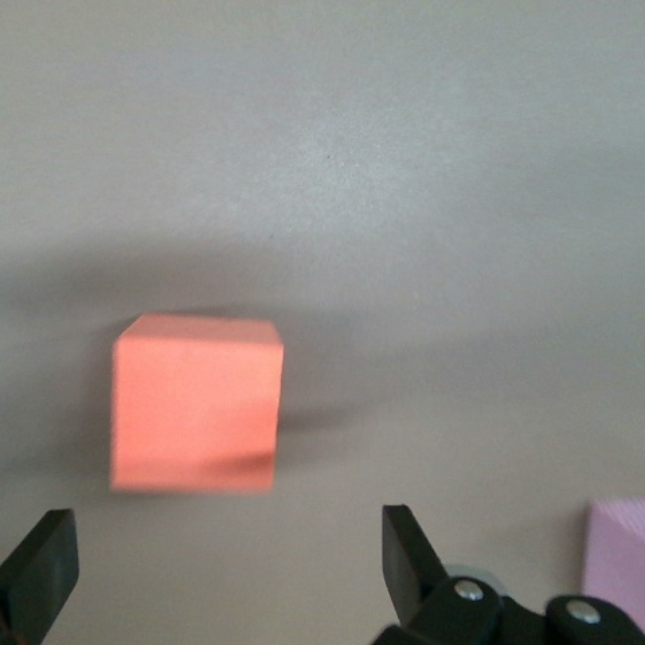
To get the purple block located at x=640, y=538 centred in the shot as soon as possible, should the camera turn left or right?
right
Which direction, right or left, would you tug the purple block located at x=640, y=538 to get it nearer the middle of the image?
left
